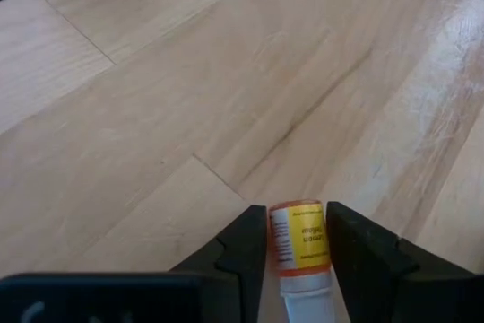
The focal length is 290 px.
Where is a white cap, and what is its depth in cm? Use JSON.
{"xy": [306, 290], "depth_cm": 8.3}
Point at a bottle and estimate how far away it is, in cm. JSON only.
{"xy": [299, 243], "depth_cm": 8.4}
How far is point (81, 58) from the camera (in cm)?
7.8
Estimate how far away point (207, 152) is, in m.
0.083
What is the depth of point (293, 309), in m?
0.083
